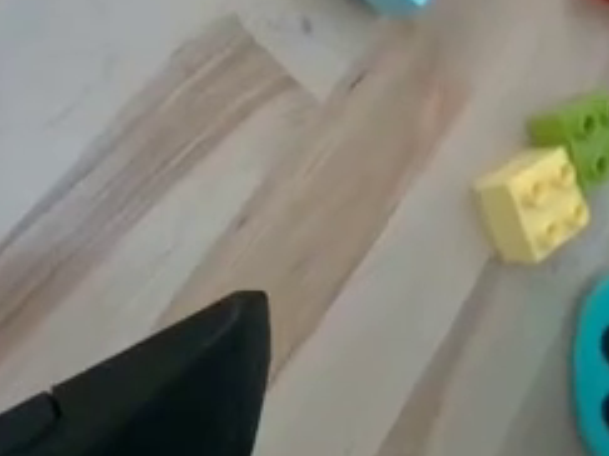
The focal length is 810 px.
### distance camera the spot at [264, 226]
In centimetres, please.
25.2

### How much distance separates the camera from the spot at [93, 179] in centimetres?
22.9

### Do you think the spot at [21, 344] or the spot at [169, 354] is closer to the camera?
spot at [169, 354]

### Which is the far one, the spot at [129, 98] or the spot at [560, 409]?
spot at [560, 409]

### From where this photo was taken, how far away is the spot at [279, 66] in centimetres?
25.4

